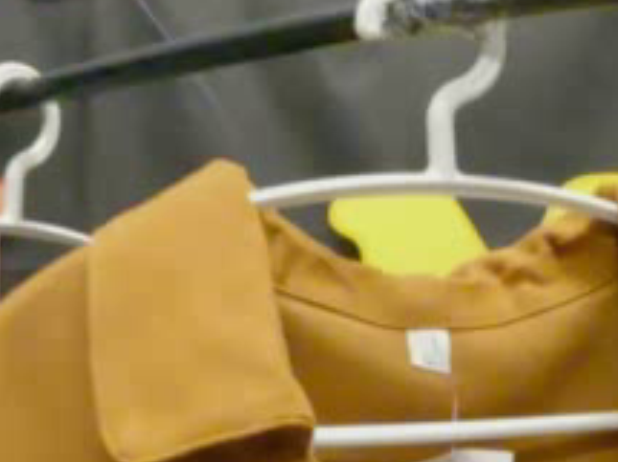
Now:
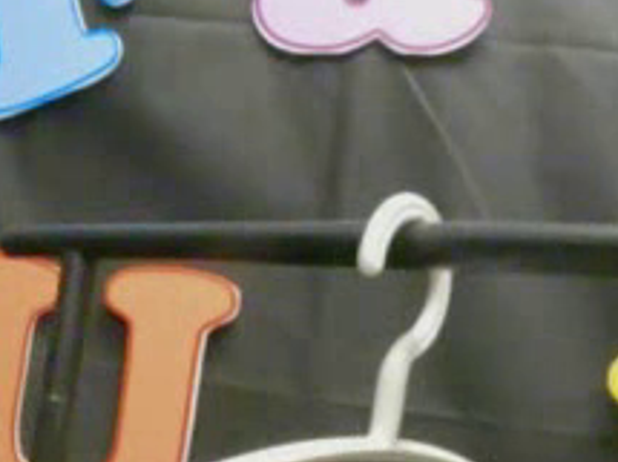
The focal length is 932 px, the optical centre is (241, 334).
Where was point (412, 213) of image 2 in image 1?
[16, 74]
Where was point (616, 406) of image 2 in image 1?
[339, 245]
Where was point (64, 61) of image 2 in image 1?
out of view
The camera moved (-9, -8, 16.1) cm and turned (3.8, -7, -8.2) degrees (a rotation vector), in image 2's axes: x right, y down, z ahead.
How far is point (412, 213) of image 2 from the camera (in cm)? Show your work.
Same point in image 1: (16, 74)
Lens distortion: too large to triangulate
Depth by eye: about 27.9 cm
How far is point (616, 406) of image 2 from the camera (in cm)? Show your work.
Same point in image 1: (339, 245)
Lens distortion: too large to triangulate
Depth by eye: about 68.9 cm
